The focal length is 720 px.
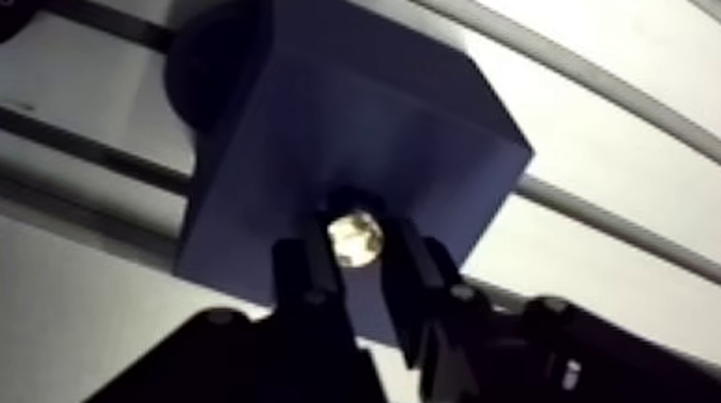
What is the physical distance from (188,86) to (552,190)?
152 mm

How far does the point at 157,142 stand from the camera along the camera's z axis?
24.8 centimetres

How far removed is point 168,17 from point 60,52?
0.041 m

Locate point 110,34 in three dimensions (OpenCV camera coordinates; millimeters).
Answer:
(-84, -57, 227)

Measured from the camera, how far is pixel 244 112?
17.1cm

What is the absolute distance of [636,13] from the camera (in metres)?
0.246

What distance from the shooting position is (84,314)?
27.1 cm

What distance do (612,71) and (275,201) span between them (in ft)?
0.483

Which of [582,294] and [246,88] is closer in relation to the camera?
[246,88]

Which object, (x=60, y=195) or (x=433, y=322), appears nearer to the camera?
(x=433, y=322)

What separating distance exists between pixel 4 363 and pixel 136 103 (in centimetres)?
13.7

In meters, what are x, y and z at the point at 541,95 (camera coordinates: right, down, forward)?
(0.068, -0.038, 0.258)

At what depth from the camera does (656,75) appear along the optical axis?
0.259m

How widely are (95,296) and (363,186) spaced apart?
13.9cm

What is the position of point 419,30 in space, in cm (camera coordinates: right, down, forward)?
(2.1, -5.8, 24.0)

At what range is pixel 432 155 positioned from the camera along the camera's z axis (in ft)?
0.598

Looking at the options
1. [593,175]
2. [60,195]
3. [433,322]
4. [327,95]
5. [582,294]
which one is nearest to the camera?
[433,322]

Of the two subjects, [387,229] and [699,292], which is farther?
[699,292]

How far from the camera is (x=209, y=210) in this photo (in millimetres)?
182

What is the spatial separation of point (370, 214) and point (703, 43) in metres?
0.168

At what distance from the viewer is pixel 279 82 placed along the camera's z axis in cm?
16.9

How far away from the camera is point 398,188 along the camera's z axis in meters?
0.186

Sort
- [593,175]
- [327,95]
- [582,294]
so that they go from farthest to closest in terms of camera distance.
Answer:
[582,294]
[593,175]
[327,95]
